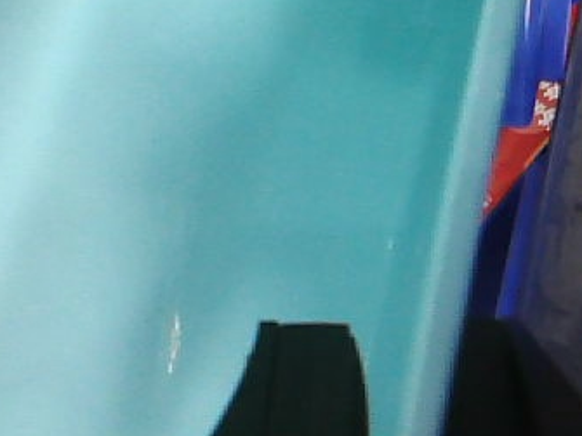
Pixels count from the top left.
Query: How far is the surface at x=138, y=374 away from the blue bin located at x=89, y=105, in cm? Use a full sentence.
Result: distance from the surface at x=138, y=374 to the blue bin located at x=89, y=105 is roughly 6.7 cm
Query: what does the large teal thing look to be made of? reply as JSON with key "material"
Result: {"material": "plastic"}
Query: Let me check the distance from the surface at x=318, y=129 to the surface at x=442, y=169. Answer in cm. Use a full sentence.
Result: The direct distance between the surface at x=318, y=129 and the surface at x=442, y=169 works out to 3.2 cm.
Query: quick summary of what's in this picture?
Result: A close view of a smooth teal surface, likely the inside of a bin, with dark gripper fingers at the bottom and a red item against something bright blue at the right.
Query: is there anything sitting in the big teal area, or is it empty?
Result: looks empty
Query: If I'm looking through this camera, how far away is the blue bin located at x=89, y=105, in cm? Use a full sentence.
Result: Relative to the camera, the blue bin located at x=89, y=105 sits at a depth of 22.0 cm.
